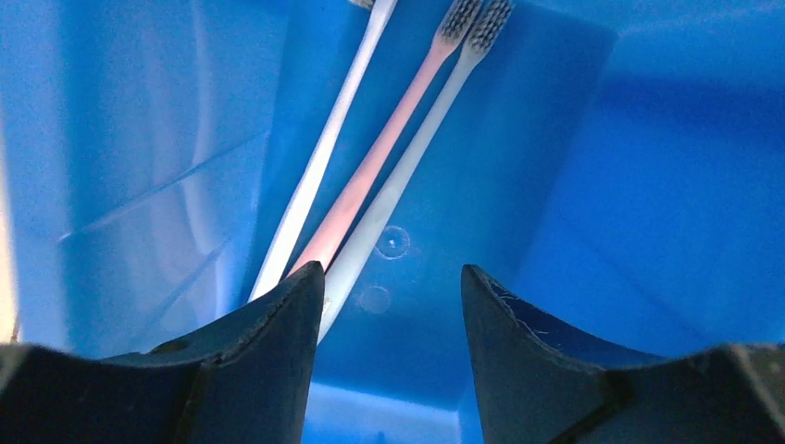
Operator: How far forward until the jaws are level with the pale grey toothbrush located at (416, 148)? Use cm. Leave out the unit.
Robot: 4.7
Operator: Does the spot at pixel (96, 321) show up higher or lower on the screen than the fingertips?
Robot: lower
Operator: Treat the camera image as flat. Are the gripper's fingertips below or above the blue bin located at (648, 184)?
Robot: below
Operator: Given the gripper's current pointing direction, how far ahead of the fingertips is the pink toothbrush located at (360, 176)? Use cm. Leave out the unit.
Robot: 4.1
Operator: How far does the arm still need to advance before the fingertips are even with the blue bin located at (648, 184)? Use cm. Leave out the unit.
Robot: 1.3
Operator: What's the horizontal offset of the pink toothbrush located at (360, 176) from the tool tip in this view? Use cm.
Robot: 1.3 to the left
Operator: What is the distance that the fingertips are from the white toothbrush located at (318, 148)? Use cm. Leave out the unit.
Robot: 5.9
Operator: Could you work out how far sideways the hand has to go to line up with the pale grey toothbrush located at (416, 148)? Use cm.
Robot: 1.0 to the right
